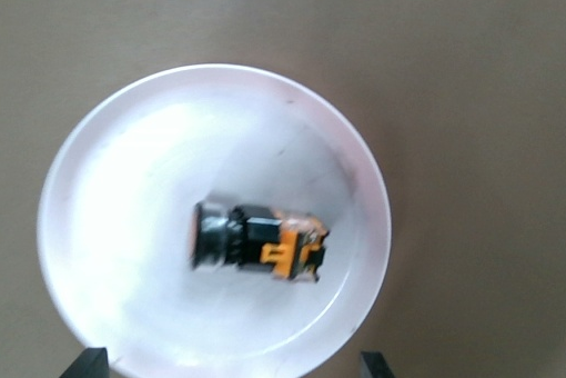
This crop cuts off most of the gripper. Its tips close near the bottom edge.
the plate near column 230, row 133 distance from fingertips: 11.9 cm.
